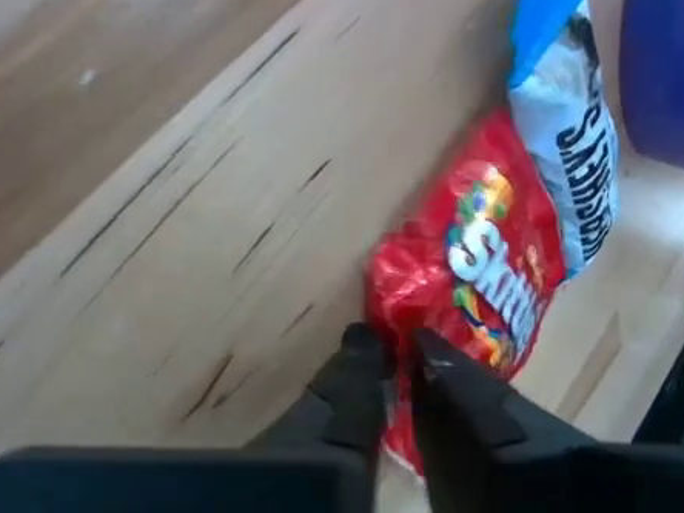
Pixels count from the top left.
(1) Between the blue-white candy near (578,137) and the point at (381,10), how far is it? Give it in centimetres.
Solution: around 5.0cm
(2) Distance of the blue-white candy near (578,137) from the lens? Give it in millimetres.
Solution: around 105mm
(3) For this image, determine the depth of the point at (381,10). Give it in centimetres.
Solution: around 8.7cm
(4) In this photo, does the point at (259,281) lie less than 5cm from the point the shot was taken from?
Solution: no
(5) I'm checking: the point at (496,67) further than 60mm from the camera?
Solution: yes
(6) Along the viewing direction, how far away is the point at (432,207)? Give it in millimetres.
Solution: around 100mm
